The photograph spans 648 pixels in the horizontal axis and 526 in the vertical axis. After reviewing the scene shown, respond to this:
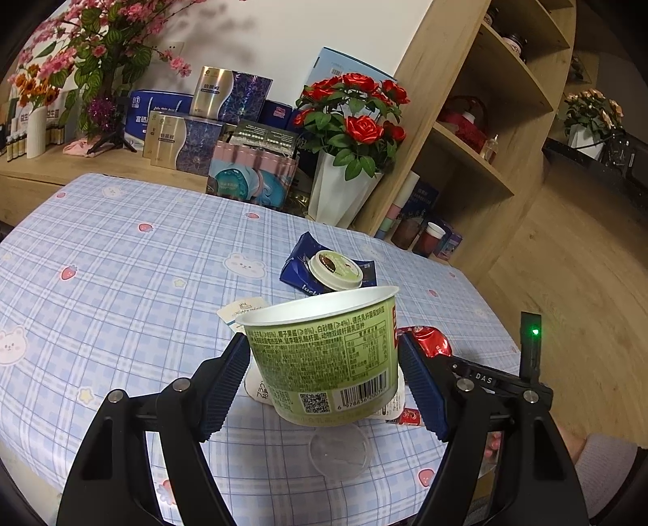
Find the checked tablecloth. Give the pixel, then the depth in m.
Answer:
[121,263], 0.262 m

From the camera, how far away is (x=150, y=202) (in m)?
0.395

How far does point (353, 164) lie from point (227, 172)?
0.283 metres

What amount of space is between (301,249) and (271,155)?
26.4 cm

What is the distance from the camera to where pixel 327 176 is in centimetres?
58.2

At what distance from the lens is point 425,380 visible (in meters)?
0.081

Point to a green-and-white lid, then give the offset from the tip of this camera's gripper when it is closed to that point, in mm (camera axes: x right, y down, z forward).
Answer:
(333, 270), offset (18, -33, 241)

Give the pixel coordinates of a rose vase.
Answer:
(340, 189)

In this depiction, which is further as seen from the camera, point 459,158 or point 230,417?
point 459,158

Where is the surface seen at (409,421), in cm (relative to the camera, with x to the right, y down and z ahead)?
(10.5, 18.4, 24.6)

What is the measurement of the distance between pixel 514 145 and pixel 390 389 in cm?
96.7

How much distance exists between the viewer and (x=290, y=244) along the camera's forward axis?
473 mm

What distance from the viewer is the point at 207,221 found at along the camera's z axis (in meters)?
0.428

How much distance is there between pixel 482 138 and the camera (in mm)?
662

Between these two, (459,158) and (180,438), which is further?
(459,158)

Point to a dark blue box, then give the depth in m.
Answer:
(299, 266), 0.360 m

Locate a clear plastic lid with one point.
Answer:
(339, 449)

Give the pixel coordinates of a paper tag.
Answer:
(242,313)

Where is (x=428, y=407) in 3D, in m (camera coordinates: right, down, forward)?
(0.039, 0.051, 0.075)

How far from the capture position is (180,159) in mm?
598

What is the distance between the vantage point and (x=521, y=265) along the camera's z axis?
2.200 feet

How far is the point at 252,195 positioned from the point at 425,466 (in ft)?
1.981

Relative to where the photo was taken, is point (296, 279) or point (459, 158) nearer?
point (296, 279)
